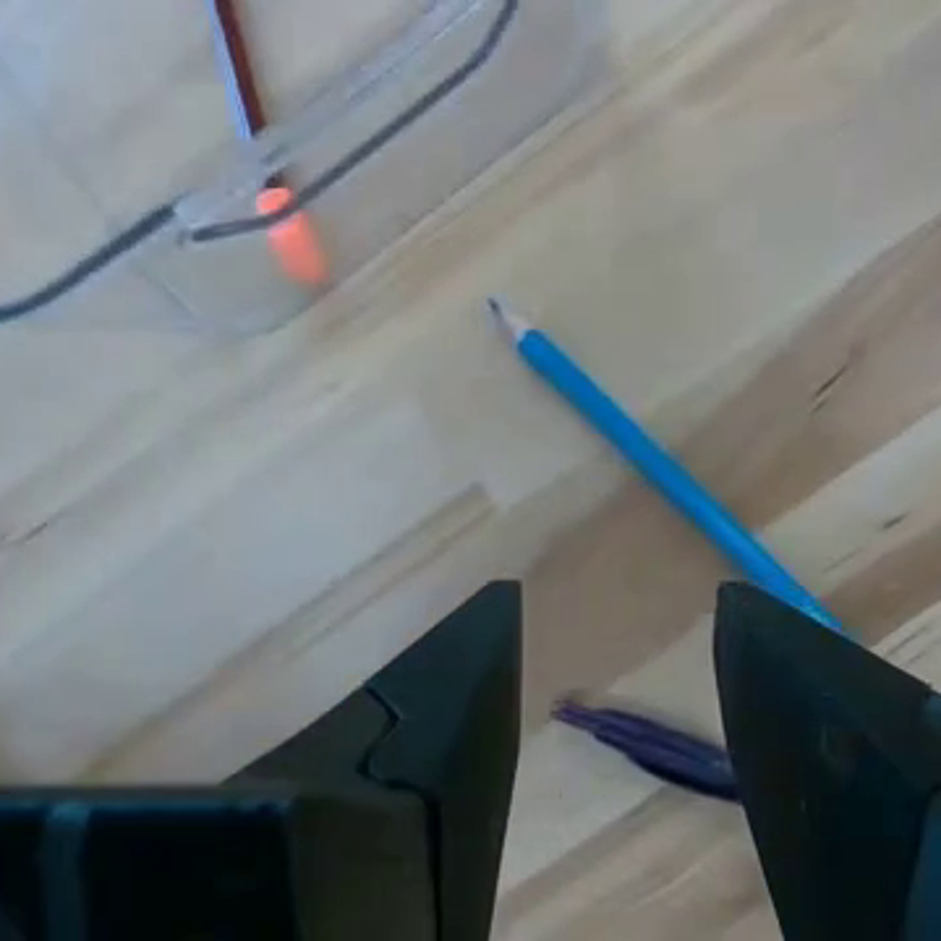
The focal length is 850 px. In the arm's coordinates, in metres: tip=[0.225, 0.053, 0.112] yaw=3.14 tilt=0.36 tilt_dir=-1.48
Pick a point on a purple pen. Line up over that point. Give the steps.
Purple pen: pixel (644, 746)
Where the gripper would land: (610, 548)
Error right in the picture ≈ 0.009 m
Error up in the picture ≈ -0.055 m
Picture right, in the arm's axes = (cos(yaw), sin(yaw)) = (cos(3.14), sin(3.14)) = (-1.000, 0.002)
Picture up, in the arm's axes = (-sin(yaw), cos(yaw)) = (-0.002, -1.000)
Move = error right × picture right + error up × picture up = 0.009 × (-1.000, 0.002) + (-0.055) × (-0.002, -1.000) = (-0.009, 0.055) m
Goal = tip + move = (0.225, 0.053) + (-0.009, 0.055) = (0.216, 0.108) m
Length of the move = √((-0.009)² + 0.055²) = 0.056 m
Lined up before moving (within 0.02 m)? 0.056 ≥ 0.02, so no
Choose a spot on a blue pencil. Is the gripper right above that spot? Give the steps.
Blue pencil: pixel (657, 471)
Where the gripper would land: (610, 548)
Error right in the picture ≈ 0.013 m
Error up in the picture ≈ 0.022 m
Picture right, in the arm's axes = (cos(yaw), sin(yaw)) = (cos(3.14), sin(3.14)) = (-1.000, 0.002)
Picture up, in the arm's axes = (-sin(yaw), cos(yaw)) = (-0.002, -1.000)
Move = error right × picture right + error up × picture up = 0.013 × (-1.000, 0.002) + 0.022 × (-0.002, -1.000) = (-0.013, -0.022) m
Goal = tip + move = (0.225, 0.053) + (-0.013, -0.022) = (0.212, 0.031) m
Length of the move = √((-0.013)² + (-0.022)²) = 0.026 m
Lined up (within 0.02 m)? 0.026 ≥ 0.02, so no
